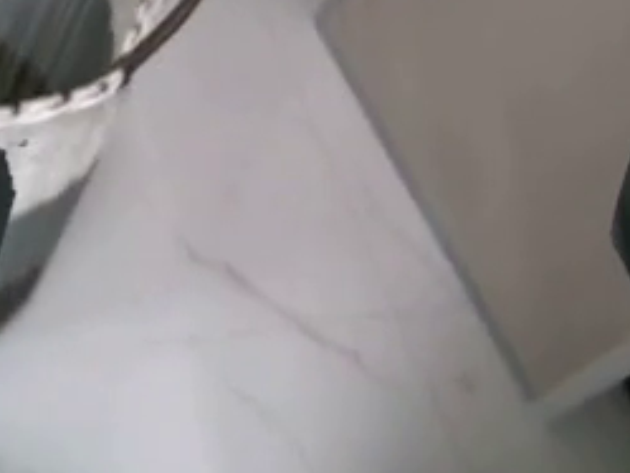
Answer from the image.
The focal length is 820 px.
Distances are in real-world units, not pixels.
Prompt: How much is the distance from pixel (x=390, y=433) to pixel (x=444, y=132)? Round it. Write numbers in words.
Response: forty-nine centimetres

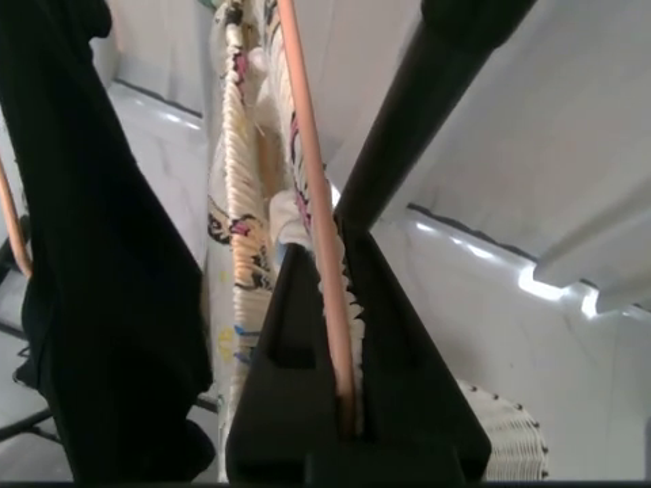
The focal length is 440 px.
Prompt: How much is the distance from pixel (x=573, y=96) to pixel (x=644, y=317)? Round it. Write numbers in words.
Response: eighty-five centimetres

